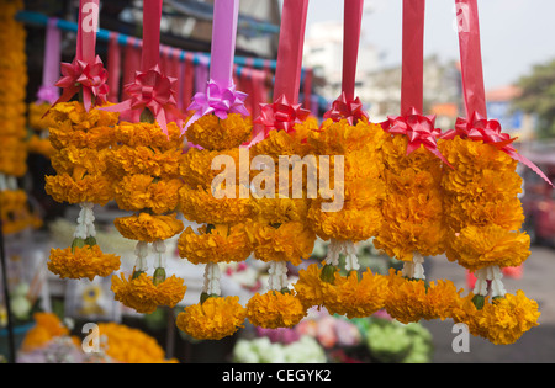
(1) Can you tell how far the red ribbon bow seen at 151,96 is from the camera?
Solution: I'd say 68.4 centimetres.
(2) Estimate the camera's range to the yellow marigold flower seen at 489,248.
Solution: Somewhere near 62.7 centimetres.
(3) What's the camera's distance to the orange flower cluster seen at 216,222?
Solution: Its depth is about 65.7 centimetres.
